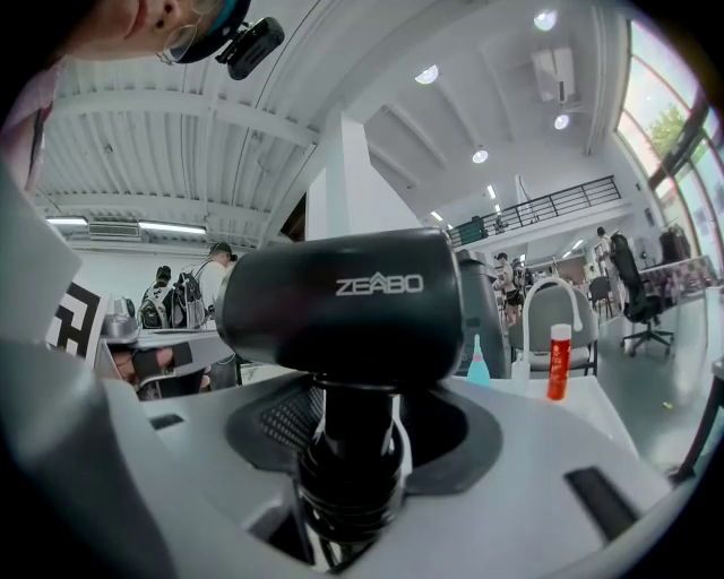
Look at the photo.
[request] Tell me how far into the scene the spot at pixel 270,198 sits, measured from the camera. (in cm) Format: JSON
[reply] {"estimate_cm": 218.5}
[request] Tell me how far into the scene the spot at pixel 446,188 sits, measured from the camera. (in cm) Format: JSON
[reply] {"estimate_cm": 504.8}
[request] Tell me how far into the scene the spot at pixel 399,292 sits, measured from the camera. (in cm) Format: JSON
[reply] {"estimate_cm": 7.0}
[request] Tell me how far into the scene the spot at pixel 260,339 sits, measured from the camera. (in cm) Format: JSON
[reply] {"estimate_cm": 8.2}
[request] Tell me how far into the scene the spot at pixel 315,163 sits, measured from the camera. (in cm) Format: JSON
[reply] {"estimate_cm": 149.8}
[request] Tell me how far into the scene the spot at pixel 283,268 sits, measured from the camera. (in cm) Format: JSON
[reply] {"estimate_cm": 8.3}
